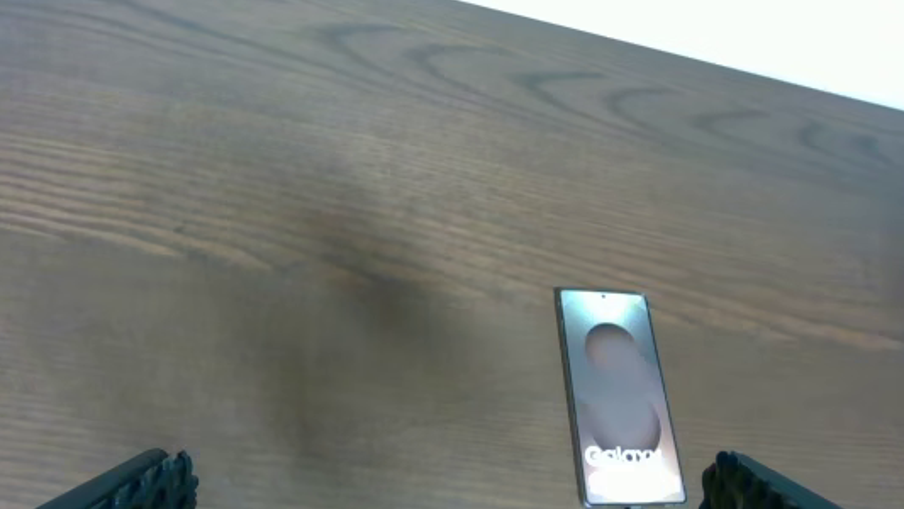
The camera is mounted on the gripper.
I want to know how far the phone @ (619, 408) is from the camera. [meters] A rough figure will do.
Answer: 0.40
